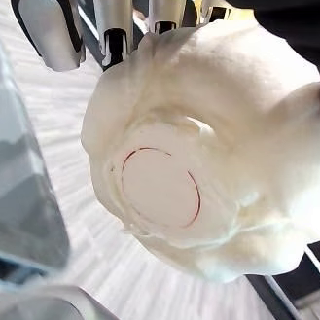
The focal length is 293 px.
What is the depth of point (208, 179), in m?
0.089
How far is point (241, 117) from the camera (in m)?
0.089
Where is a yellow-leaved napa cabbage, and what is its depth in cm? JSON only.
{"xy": [217, 162], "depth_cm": 8.8}
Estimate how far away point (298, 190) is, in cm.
8.6
